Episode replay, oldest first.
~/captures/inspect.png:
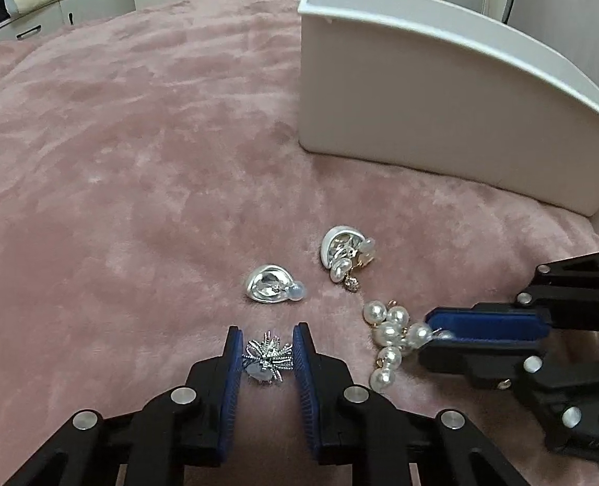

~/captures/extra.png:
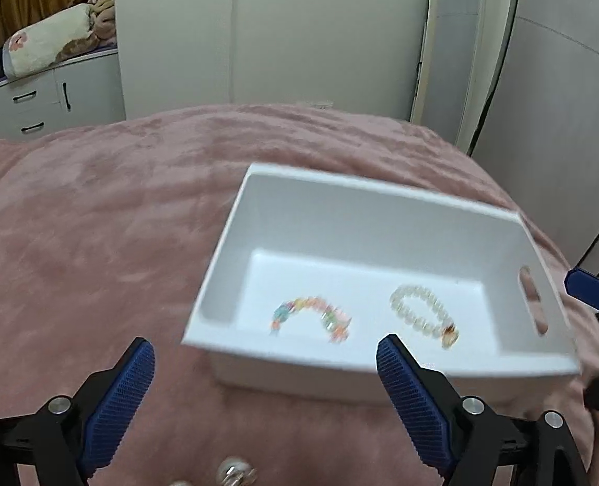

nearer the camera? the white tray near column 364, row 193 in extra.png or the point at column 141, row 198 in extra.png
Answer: The white tray near column 364, row 193 in extra.png.
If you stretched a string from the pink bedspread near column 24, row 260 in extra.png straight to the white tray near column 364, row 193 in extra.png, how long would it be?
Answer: They're about 0.372 metres apart.
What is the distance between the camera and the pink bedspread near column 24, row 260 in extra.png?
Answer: Estimated at 0.263 metres.
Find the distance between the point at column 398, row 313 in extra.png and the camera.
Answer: The depth is 0.305 metres.
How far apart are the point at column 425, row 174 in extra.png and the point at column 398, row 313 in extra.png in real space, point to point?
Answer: It comes to 0.251 metres.
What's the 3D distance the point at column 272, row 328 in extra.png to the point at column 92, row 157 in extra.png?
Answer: About 0.410 metres, straight-line.
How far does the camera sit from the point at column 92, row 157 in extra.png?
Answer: It's roughly 0.429 metres from the lens.
